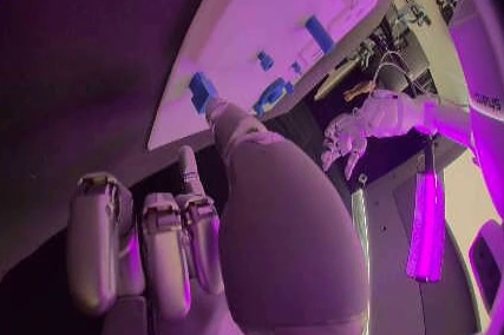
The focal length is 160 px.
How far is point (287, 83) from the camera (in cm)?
33.7
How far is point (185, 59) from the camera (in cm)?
10.9
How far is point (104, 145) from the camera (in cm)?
12.1
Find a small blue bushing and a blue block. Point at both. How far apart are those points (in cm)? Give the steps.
Small blue bushing: at (201, 86), depth ≈ 12.7 cm
Blue block: at (314, 27), depth ≈ 13.1 cm
Gap across the image ≈ 13.6 cm
Depth gap = 13.1 − 12.7 = 0.4 cm
Distance = √(gap across the image² + depth gap²) = √(13.6² + 0.4²) = 13.6 cm
